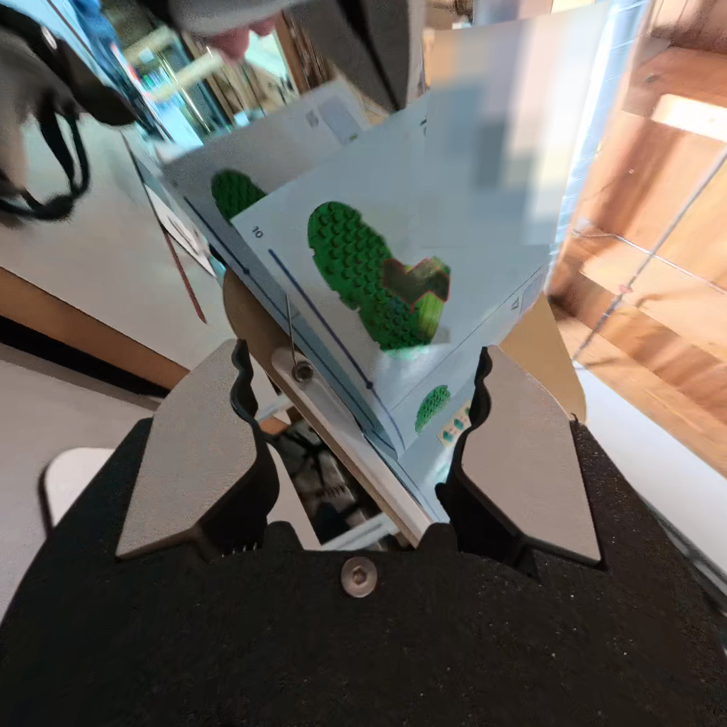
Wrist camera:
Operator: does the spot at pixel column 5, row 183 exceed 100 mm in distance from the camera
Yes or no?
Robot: yes
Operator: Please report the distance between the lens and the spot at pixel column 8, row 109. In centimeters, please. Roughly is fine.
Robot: 22 cm from the camera.
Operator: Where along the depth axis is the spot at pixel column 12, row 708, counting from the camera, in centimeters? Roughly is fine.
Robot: That's 4 cm.
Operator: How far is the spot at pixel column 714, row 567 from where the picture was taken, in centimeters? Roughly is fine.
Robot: The depth is 267 cm.
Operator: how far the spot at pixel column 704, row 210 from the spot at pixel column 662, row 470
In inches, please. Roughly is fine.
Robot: Roughly 91 in.
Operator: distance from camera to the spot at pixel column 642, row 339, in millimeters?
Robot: Depth: 3146 mm.
